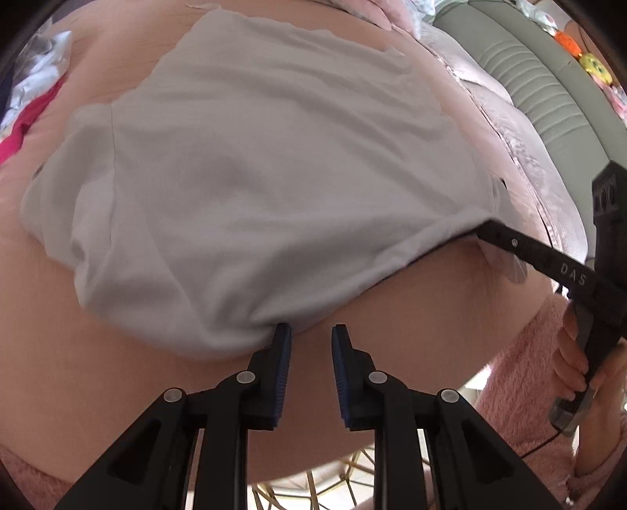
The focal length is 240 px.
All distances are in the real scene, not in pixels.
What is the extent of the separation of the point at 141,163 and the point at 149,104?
0.214 feet

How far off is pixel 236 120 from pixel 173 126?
4.8cm

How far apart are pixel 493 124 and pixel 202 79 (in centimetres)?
67.8

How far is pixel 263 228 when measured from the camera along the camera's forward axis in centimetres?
13.8

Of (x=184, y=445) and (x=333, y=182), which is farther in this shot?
(x=333, y=182)

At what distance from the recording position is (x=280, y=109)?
17.1 cm

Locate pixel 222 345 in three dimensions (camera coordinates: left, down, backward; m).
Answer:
(0.046, 0.040, -0.116)

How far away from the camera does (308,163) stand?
0.165m

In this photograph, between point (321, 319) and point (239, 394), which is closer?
point (239, 394)

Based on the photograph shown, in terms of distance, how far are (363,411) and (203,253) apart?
10.9cm

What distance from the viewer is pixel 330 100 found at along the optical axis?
192 millimetres

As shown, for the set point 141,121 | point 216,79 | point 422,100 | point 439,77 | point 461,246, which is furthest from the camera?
point 439,77

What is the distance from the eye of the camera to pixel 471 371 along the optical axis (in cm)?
17.4

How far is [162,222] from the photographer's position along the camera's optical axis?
12.4cm

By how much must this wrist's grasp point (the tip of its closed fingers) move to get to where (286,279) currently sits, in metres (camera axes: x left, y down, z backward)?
(0.013, -0.028, -0.004)

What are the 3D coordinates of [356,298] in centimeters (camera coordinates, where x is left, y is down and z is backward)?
(-3.0, 2.0, -15.4)

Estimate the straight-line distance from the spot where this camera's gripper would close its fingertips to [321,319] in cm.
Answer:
1.3

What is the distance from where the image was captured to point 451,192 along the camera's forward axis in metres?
0.210

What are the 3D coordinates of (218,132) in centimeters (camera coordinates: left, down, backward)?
(6.5, -9.6, -14.4)

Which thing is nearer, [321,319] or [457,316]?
[321,319]

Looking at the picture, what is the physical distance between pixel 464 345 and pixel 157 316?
0.235 meters

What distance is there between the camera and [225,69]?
167mm

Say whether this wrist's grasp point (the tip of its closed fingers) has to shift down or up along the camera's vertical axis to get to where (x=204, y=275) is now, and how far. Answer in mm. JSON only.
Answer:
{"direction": "up", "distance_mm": 30}

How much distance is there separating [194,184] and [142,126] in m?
0.075

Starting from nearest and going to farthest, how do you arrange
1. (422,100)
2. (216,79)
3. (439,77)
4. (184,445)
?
(184,445) → (216,79) → (422,100) → (439,77)

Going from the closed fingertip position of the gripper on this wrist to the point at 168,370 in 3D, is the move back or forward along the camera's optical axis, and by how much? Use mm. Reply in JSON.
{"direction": "back", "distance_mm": 24}

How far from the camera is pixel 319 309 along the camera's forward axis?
137 millimetres
